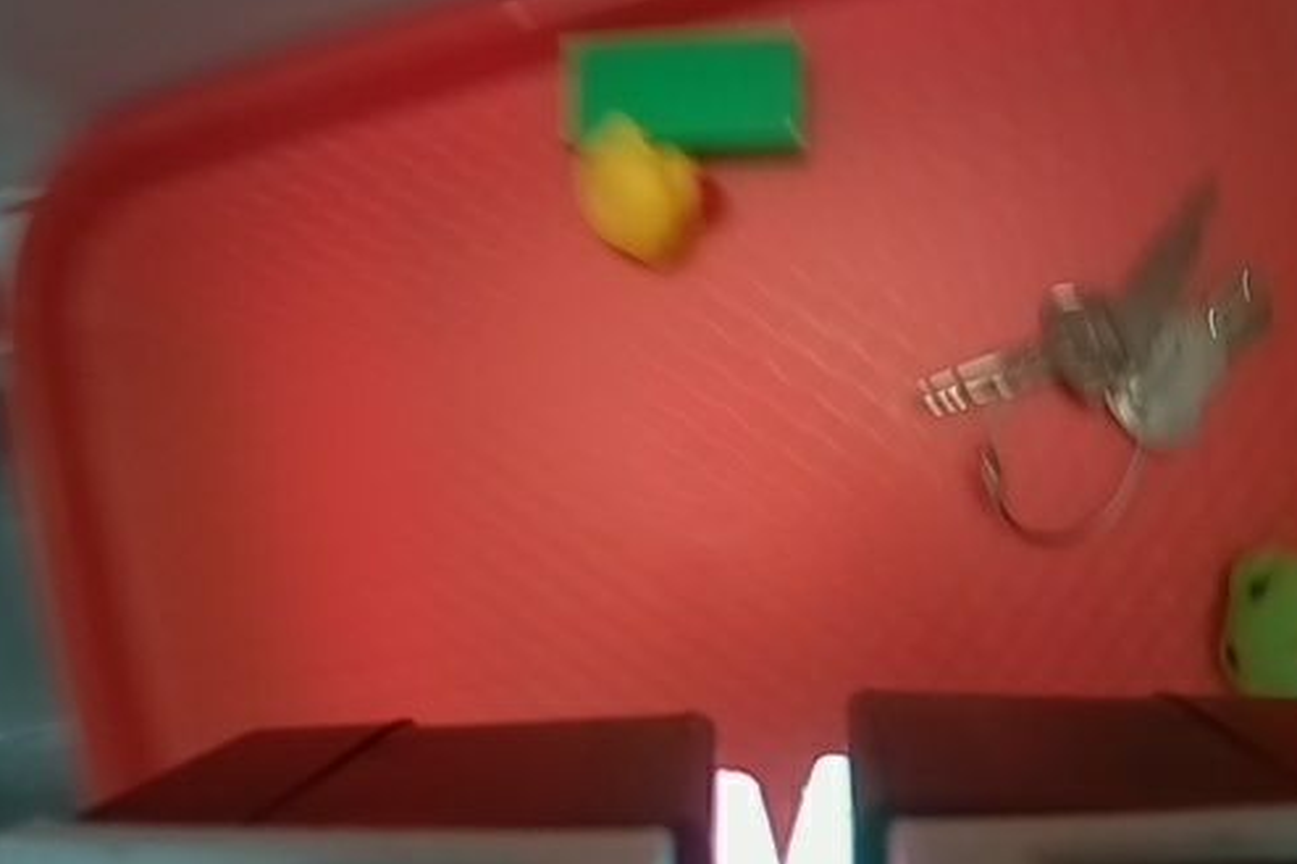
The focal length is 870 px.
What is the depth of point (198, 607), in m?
0.254
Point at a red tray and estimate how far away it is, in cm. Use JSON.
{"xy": [374, 447], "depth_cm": 24.7}
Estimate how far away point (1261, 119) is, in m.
0.220
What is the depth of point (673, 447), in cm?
23.7
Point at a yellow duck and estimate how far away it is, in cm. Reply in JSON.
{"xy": [641, 187], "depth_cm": 21.3}
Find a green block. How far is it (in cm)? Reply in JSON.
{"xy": [712, 93], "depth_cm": 22.1}
